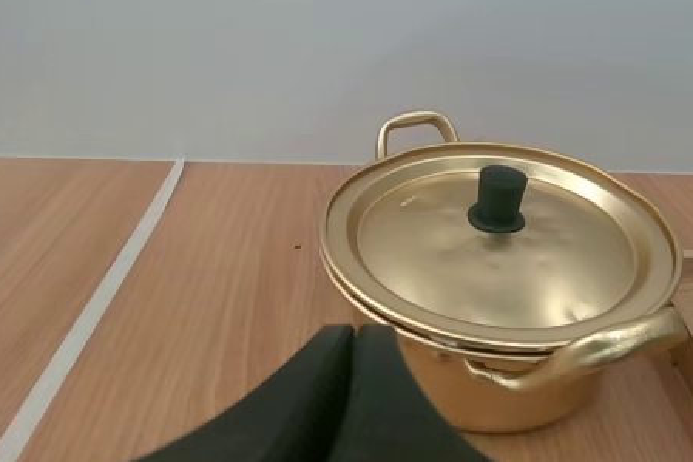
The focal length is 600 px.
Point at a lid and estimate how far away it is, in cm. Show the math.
Position in the image: (499, 247)
Opposite edges: (335, 193), (665, 303)
Span in pixels = √((665 − 335)² + (303 − 193)²) = 348 px
True span ≈ 16.5 cm
Distance = focal length × true span ÷ span in pixels = 600 × 16.5 ÷ 348 = 28.4 cm
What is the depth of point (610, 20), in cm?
44.3
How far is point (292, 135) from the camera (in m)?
0.479
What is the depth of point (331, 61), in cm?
44.9
